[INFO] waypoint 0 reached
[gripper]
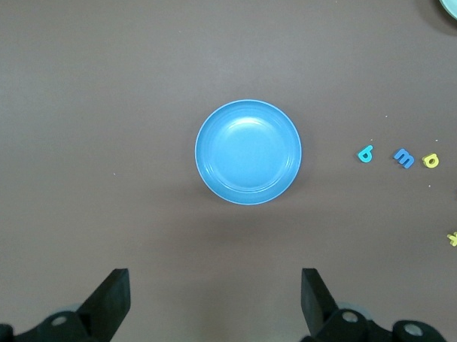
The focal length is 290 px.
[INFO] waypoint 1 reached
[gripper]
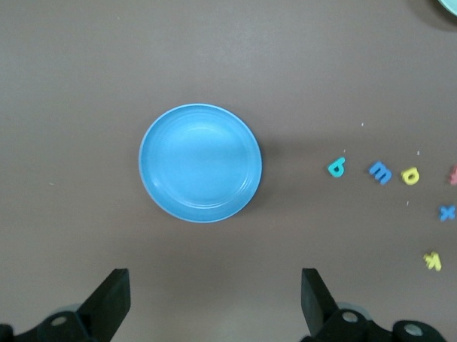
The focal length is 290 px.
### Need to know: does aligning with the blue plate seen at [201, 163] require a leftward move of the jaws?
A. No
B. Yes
B

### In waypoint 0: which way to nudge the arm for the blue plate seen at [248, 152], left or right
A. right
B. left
A

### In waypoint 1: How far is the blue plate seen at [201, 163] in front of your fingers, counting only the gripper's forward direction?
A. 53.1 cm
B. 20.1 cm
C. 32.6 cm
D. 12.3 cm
C

